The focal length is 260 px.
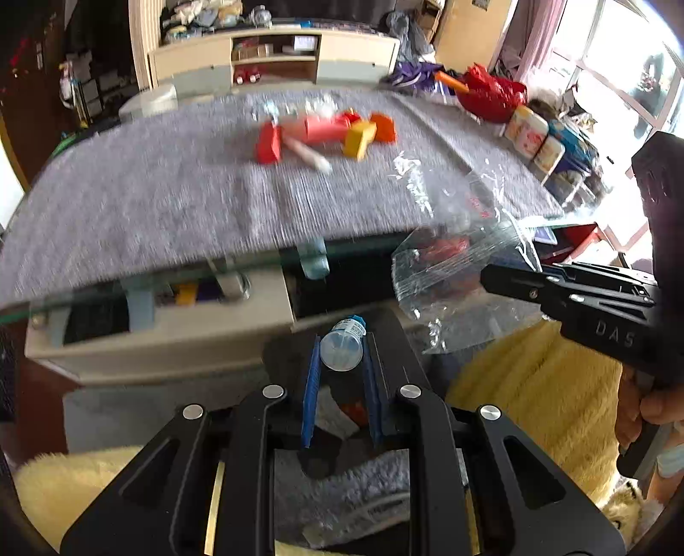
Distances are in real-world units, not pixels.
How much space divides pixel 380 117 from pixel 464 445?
369mm

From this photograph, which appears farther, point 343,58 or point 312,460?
point 343,58

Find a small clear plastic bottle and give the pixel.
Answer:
(343, 347)

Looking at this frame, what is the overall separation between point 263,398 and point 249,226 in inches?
6.90

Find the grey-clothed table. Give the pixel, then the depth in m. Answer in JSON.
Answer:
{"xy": [171, 201], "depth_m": 0.224}

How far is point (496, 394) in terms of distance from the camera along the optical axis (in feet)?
0.96

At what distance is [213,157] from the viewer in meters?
0.27

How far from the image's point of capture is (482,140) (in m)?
0.43

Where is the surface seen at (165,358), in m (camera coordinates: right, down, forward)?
(-0.298, 0.140, 0.352)

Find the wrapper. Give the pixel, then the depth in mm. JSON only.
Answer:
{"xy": [453, 274], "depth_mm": 158}

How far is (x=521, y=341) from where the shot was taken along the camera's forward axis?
0.31 meters

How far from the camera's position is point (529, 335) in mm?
300

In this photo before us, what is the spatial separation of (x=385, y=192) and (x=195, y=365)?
44.2 centimetres

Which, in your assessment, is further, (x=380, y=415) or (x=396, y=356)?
(x=396, y=356)

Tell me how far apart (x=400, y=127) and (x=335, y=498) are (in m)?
0.70

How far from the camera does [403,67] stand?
4.279 feet

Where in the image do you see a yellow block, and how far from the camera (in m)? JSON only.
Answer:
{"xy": [359, 137], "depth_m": 0.275}

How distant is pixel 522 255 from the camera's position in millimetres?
128

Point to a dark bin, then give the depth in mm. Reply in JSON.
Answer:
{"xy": [342, 411], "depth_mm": 463}

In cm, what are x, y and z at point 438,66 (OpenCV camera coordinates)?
(66.0, -144.9, 131.7)

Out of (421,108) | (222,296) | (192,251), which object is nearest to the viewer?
(192,251)

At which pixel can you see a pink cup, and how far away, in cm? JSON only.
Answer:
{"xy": [321, 128], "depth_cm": 28.6}

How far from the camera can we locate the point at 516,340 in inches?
12.83
